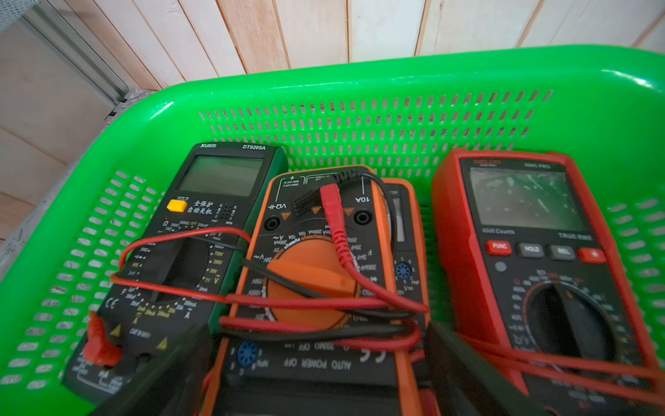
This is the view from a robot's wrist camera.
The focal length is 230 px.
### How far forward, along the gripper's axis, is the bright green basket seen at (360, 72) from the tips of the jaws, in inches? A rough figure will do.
4 in

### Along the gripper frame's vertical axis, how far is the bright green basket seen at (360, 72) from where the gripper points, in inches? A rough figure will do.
Up by 4 in

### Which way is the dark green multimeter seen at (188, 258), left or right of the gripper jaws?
Left

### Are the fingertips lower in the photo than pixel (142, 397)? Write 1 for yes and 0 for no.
0

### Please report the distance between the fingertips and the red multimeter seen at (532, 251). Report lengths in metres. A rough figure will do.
0.12 m

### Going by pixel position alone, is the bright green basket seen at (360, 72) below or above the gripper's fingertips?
Above

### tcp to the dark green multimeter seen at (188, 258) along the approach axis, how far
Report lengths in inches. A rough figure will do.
2 in

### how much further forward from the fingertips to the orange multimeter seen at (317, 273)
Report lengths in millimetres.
18 mm

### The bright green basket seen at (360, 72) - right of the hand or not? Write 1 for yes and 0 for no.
1

